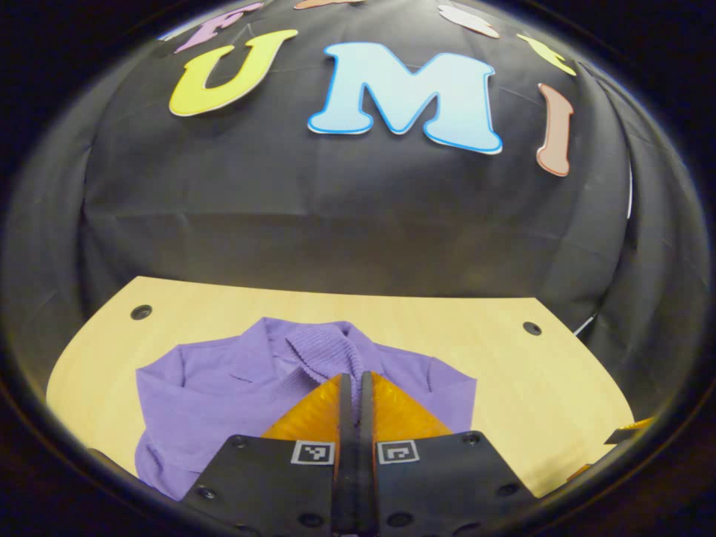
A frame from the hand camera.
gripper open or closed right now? Closed, or very nearly.
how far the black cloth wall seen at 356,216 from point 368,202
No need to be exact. 40 mm.
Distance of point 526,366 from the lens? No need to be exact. 328 mm.
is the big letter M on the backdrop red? No, it's light blue.
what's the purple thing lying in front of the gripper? It's a piece of clothing, looks like a shirt or jacket with a collar.
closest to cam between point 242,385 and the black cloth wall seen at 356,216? Point 242,385.
